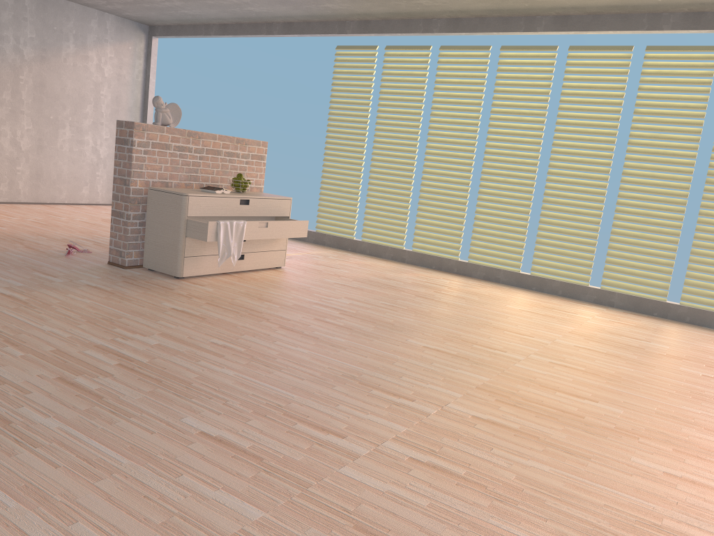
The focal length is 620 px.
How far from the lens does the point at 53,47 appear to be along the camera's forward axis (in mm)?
7427

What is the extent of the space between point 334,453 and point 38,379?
1.19 metres

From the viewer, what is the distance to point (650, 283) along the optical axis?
528 centimetres

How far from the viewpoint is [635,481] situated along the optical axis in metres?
2.12

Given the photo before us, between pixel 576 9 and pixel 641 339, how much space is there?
285 centimetres

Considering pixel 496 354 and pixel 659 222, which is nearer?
pixel 496 354

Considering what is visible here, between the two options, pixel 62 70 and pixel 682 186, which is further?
pixel 62 70

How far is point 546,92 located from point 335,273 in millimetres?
2532

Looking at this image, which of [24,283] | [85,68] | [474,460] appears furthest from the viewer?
[85,68]

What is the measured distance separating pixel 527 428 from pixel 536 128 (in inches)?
153

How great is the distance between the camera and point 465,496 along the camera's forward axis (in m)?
1.88

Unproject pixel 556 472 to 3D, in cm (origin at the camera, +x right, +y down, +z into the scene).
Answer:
(68, 70, 211)

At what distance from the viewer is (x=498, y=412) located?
2.60 meters

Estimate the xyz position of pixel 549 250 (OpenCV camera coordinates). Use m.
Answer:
(1.78, -0.16, 5.72)

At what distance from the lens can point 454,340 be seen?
367 centimetres

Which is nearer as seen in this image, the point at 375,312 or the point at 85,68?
the point at 375,312

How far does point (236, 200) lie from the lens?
15.4 ft

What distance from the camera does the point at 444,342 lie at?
3.60m

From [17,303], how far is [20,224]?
10.0 feet

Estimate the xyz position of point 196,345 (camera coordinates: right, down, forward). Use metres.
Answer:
(-0.77, 0.37, 2.98)

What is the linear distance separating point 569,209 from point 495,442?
3.80m

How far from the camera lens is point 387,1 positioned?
5722mm

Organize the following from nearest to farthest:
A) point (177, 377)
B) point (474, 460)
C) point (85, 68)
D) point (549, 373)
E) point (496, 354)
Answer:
point (474, 460), point (177, 377), point (549, 373), point (496, 354), point (85, 68)
